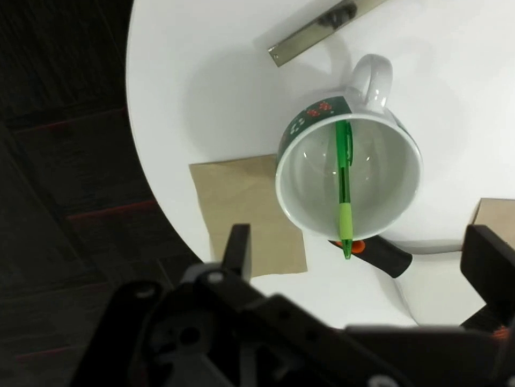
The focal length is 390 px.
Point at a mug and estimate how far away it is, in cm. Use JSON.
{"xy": [387, 167], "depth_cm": 36.3}
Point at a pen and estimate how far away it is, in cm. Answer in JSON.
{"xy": [344, 129], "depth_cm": 34.9}
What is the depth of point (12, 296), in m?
1.53
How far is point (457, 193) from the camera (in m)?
0.43
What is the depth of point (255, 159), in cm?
39.4
